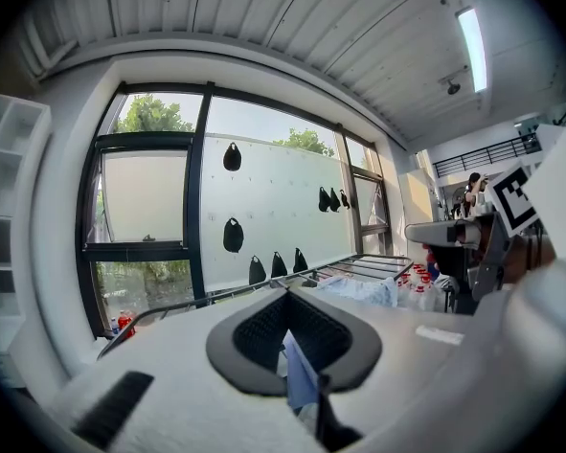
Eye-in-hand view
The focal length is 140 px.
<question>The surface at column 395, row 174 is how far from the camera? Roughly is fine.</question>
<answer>189 centimeters</answer>
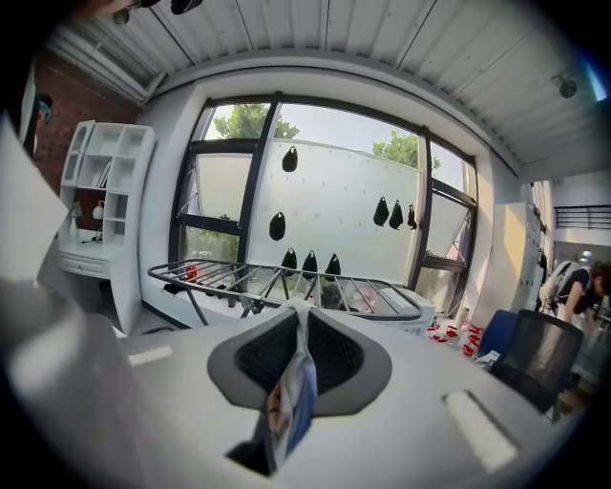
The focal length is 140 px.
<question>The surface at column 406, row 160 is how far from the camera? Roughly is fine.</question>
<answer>125 centimeters</answer>
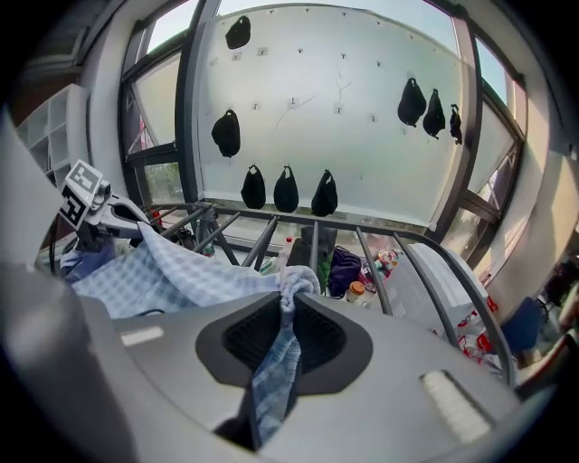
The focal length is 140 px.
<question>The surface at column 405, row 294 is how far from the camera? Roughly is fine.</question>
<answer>37 centimeters</answer>
